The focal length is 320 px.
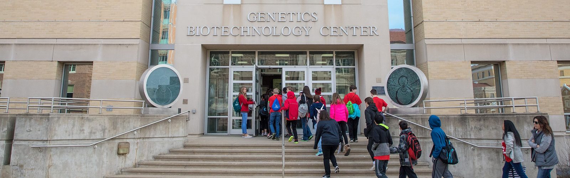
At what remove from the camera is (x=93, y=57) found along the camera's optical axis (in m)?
11.6

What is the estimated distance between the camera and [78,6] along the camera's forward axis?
11930 millimetres

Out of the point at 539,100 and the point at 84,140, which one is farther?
the point at 539,100

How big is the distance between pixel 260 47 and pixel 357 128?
5272 mm

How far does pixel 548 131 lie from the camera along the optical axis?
240 inches

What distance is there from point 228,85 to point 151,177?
5.63m

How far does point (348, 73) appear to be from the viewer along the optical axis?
12.8 m

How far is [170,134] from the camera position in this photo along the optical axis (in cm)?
902

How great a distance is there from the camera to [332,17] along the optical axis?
39.7ft

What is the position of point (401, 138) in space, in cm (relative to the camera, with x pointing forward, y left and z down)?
(600, -216, 92)

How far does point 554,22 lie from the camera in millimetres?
11812

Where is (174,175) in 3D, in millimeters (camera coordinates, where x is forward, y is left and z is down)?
(7805, 2678, 2085)

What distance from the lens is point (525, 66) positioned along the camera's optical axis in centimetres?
1150

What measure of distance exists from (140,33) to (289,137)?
6.65m

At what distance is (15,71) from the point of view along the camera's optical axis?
1151cm

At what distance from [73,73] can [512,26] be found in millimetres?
16223

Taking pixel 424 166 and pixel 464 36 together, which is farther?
pixel 464 36

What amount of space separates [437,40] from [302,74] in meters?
5.09

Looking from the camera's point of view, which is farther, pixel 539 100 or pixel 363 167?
pixel 539 100

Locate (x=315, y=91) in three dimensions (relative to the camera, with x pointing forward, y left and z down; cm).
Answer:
(921, -88, 7)

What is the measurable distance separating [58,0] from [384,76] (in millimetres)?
12376
